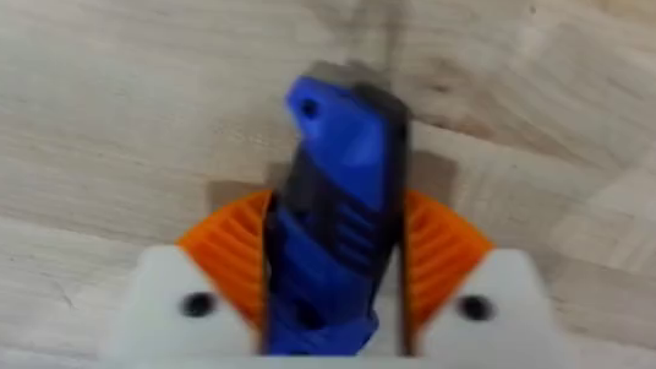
Query: What is the depth value of the point at (643, 315)? Report lengths in centimeters. Leave out the unit.
Result: 23.4
Query: Work out how far the point at (309, 207) is from the camera's viewpoint. Report lengths in centimeters. Leave out the unit.
Result: 18.3
Query: Now find how far the point at (526, 224) is from the point at (170, 150). Report lengths in centimeters. Leave out the unit.
Result: 16.4
Query: Estimate the camera's range to the point at (283, 166). Report lengths in centimeters. Leave out the unit.
Result: 19.3
Query: What is the distance between the point at (213, 183) and the point at (283, 166), measured point to point? Report lengths in centimeters. Leave out the unit.
Result: 3.2
Query: Depth estimate for the point at (170, 150), please. Report lengths in centimeters. Leave out the unit.
Result: 18.9
Query: I want to know how far the point at (526, 224) is from the camera. Report lengths in centimeters. Leave out the unit.
Result: 20.8
